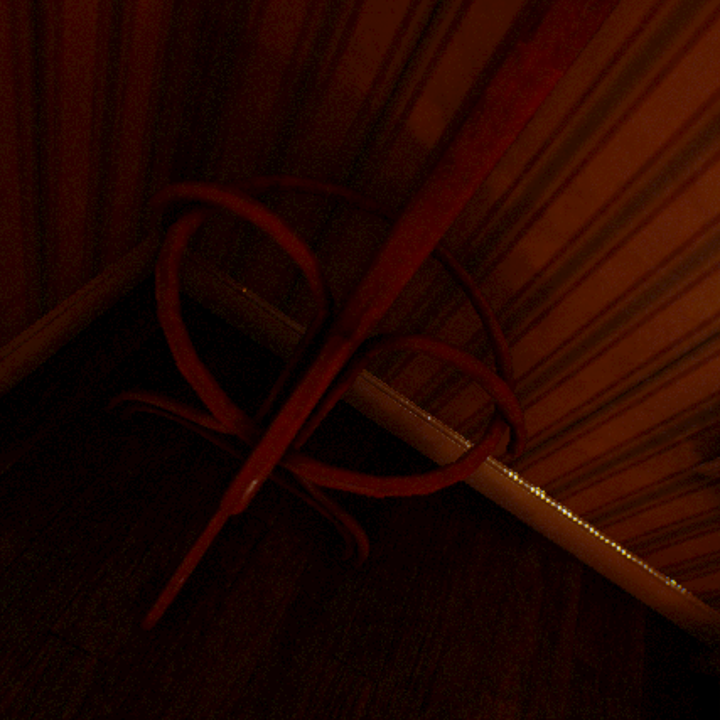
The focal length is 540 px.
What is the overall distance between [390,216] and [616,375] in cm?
66

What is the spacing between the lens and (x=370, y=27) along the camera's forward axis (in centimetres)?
100

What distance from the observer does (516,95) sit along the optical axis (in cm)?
54

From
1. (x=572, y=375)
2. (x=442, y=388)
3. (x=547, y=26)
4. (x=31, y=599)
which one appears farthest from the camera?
(x=442, y=388)

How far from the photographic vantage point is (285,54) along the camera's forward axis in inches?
43.1

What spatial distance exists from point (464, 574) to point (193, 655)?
0.76 meters

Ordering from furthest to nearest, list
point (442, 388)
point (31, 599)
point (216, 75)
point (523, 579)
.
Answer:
point (523, 579) > point (442, 388) > point (216, 75) > point (31, 599)

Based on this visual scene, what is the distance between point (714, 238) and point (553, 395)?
1.66ft

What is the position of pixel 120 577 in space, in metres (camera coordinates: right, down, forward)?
(-0.51, 0.47, 1.15)

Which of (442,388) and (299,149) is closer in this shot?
(299,149)

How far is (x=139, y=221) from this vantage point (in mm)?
1378

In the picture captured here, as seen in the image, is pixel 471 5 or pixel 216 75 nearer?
pixel 471 5

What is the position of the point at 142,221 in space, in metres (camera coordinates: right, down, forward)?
(-0.53, -0.33, 1.39)

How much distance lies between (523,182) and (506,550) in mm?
1096

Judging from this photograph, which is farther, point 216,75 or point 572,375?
point 572,375

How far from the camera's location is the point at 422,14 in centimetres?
96

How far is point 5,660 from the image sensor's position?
3.26 feet

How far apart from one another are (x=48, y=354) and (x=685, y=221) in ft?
4.62

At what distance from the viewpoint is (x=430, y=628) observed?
137 centimetres

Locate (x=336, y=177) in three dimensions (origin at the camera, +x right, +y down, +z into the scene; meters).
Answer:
(-0.05, -0.39, 1.21)

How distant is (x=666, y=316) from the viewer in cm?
110

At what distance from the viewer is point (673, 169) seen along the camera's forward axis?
3.08ft

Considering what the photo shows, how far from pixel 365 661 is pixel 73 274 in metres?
1.12
